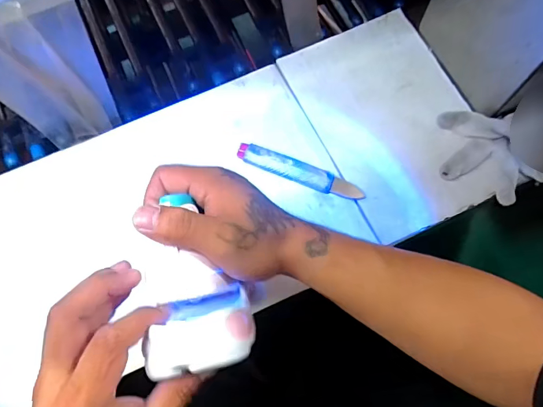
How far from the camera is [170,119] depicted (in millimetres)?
523

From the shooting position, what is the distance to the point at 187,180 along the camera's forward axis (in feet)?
1.00

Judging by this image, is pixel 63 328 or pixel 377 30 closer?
pixel 63 328

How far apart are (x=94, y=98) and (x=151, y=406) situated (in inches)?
14.69

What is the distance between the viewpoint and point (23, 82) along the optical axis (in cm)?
43.9

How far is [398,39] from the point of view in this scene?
0.56 meters

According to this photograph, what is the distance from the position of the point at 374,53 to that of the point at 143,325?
46.9cm

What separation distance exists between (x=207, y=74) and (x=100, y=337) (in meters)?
0.45

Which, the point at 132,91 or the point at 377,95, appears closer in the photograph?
the point at 377,95

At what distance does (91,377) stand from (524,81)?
0.48 metres

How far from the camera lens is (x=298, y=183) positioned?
0.50m

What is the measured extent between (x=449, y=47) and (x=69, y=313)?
20.23 inches

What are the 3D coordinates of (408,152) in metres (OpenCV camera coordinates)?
(0.175, -0.065, 0.513)

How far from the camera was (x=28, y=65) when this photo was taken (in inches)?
16.62

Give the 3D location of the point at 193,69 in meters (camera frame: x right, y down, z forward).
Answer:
(-0.118, -0.202, 0.614)

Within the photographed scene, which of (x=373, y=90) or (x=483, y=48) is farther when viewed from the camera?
(x=373, y=90)

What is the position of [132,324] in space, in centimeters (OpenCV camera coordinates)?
(-8.9, 7.7, 26.0)

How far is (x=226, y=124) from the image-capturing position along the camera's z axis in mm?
526

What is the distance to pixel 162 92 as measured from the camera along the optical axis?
2.001 feet

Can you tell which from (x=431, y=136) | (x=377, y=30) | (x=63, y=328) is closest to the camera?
(x=63, y=328)

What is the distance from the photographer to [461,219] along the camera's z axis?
1.15m

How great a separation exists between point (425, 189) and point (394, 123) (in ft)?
0.32

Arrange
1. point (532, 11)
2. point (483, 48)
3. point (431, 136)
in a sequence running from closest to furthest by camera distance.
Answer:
point (532, 11) < point (483, 48) < point (431, 136)
